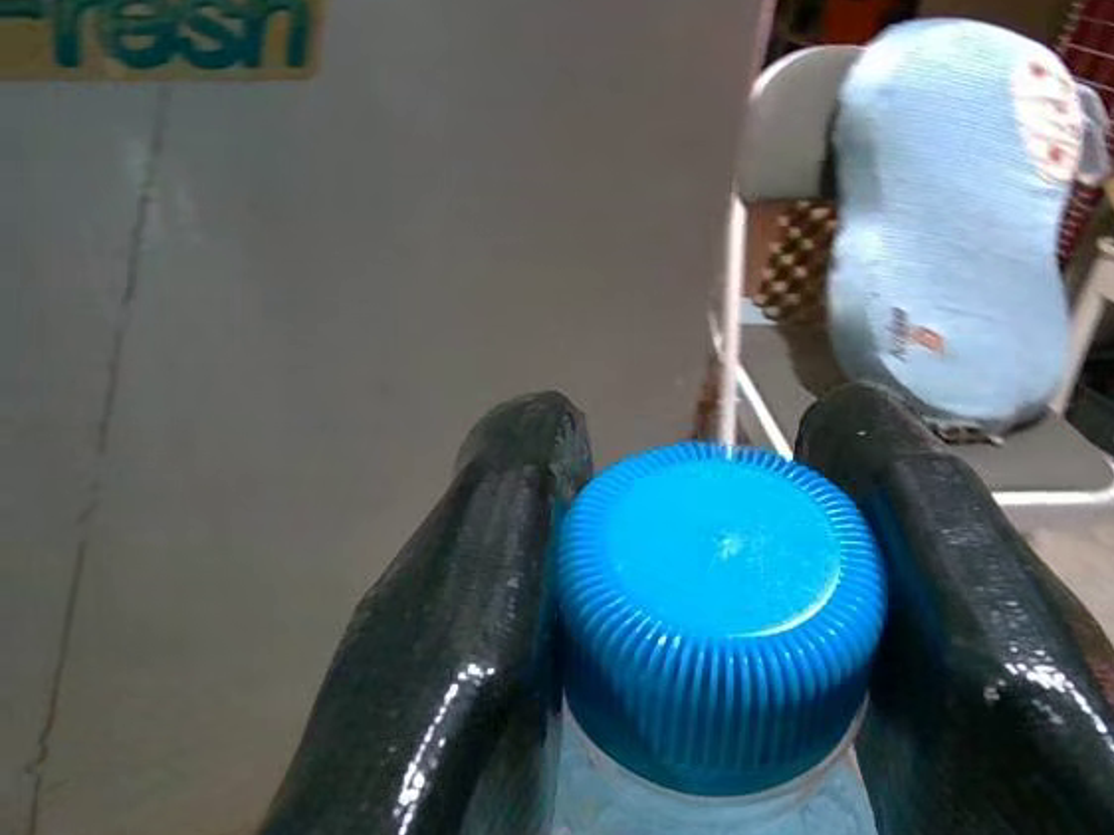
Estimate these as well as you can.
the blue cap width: 3 cm
